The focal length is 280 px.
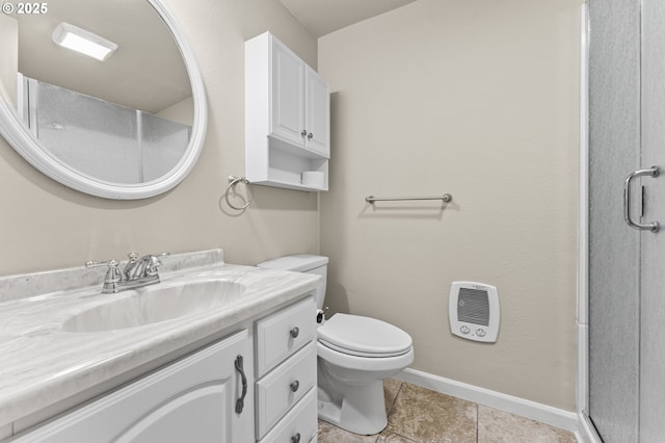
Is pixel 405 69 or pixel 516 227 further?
pixel 405 69

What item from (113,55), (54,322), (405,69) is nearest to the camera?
(54,322)

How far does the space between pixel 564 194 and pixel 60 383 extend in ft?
5.83

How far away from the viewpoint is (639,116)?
0.86m

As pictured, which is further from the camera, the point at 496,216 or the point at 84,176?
the point at 496,216

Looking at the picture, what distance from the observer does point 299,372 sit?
2.92 ft

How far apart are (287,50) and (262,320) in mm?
1347

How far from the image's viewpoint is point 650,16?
2.64 ft

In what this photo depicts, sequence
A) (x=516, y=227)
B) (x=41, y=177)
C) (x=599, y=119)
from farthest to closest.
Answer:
1. (x=516, y=227)
2. (x=599, y=119)
3. (x=41, y=177)

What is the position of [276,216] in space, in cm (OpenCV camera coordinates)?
(-32, -3, 161)

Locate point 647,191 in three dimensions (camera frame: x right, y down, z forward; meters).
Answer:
(0.92, -0.09, 0.82)

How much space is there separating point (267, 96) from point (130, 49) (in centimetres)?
53

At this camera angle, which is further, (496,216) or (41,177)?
(496,216)

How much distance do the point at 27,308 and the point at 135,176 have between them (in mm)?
478

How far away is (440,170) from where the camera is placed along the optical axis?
160 centimetres

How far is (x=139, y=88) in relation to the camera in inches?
39.8

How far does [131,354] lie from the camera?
448mm

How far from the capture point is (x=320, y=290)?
160 cm

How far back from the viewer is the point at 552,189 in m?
1.36

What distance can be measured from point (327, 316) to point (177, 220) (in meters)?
1.22

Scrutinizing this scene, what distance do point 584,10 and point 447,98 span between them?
25.2 inches

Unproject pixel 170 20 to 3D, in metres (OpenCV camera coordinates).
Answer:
(-0.62, -0.77, 1.08)

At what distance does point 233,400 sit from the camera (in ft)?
2.14
